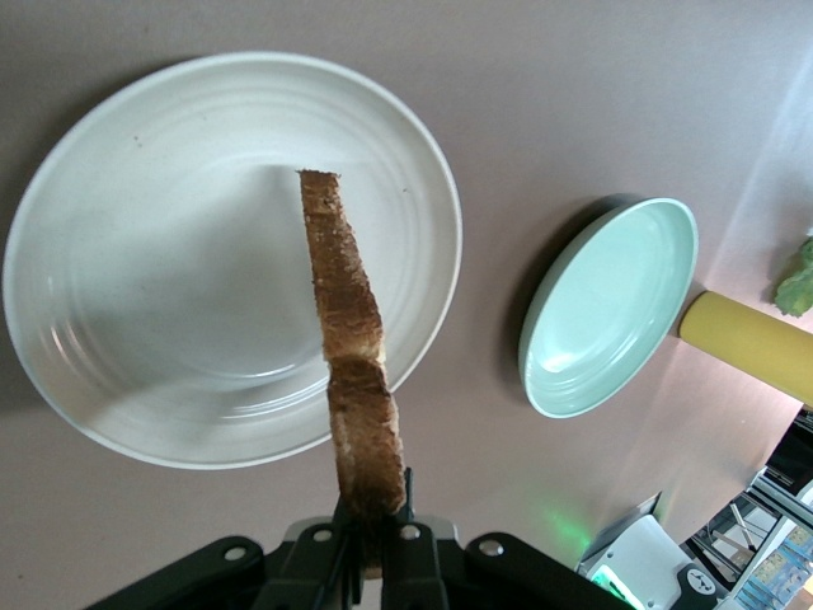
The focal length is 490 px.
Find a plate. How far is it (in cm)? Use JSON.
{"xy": [159, 292], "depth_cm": 21.2}
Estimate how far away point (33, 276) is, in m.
0.181
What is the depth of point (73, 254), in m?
0.188
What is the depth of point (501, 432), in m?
0.439
